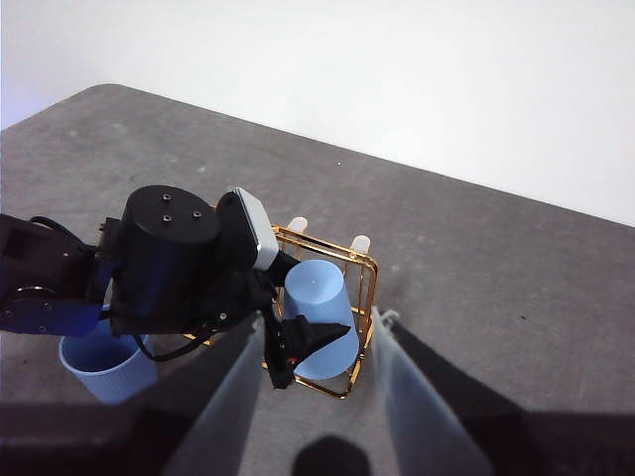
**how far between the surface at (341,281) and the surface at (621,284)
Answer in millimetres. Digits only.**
538

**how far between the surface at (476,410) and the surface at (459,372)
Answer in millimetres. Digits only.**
16

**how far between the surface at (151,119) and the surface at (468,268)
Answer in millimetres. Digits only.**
685

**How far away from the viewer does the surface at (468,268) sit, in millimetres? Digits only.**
672

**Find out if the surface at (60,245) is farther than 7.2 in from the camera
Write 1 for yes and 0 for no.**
1

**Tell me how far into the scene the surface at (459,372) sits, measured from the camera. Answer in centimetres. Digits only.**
9.5

